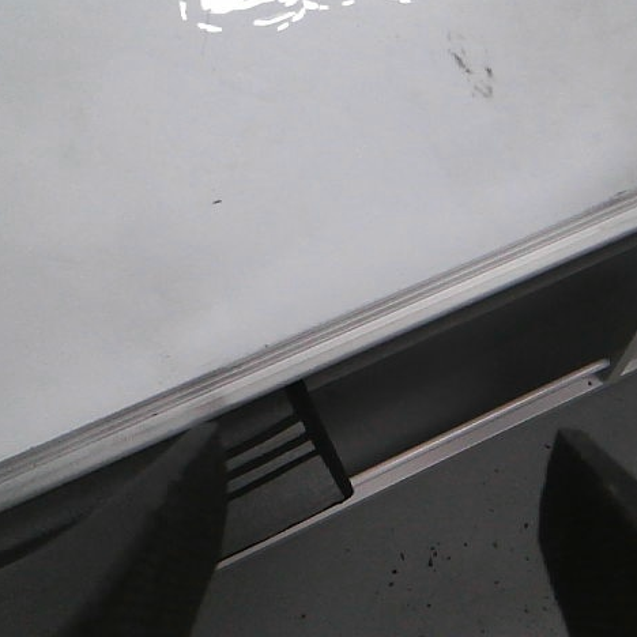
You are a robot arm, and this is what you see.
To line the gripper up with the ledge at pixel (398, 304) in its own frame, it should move 0.8 cm to the right and 4.2 cm down.
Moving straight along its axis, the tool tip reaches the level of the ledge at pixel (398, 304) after 18.0 cm.
